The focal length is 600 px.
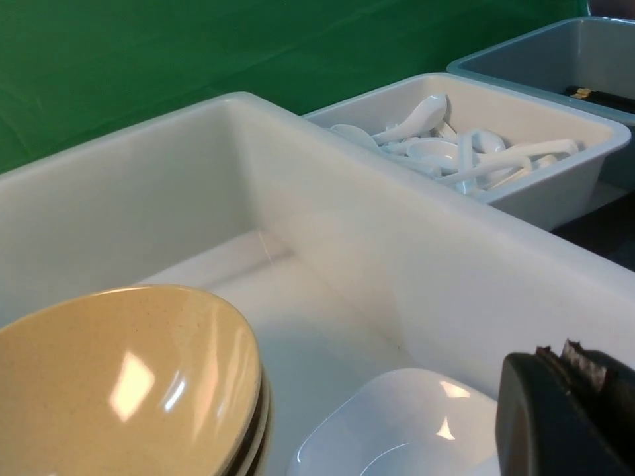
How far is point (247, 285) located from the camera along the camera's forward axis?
56.9cm

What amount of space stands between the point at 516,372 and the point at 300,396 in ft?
1.126

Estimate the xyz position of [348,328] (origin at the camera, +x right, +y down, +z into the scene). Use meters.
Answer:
(0.025, 0.074, 0.487)

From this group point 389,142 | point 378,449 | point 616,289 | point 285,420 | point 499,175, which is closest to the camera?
point 616,289

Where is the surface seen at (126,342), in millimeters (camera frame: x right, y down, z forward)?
(-126, 69, 396)

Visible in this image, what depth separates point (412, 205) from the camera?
1.196ft

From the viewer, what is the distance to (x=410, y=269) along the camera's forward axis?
39.3 centimetres

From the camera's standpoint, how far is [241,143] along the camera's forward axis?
59.6 centimetres

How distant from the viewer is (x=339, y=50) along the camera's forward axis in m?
0.665

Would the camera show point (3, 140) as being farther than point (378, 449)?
Yes

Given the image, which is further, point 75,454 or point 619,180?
point 619,180

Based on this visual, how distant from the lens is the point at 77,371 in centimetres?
39.4

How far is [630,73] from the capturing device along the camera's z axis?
71.3 centimetres

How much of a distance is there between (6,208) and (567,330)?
0.470 meters

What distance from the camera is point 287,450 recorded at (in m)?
0.395

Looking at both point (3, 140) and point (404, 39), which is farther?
point (404, 39)

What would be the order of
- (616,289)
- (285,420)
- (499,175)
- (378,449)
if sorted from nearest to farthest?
1. (616,289)
2. (378,449)
3. (285,420)
4. (499,175)

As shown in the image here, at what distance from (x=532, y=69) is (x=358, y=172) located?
450 millimetres

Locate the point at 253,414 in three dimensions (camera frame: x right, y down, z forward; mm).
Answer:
(-32, 88, 298)

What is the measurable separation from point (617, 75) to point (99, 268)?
637 millimetres

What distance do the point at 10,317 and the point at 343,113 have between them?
1.308 feet

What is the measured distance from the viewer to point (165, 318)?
0.386m

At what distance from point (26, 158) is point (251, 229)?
8.91 inches
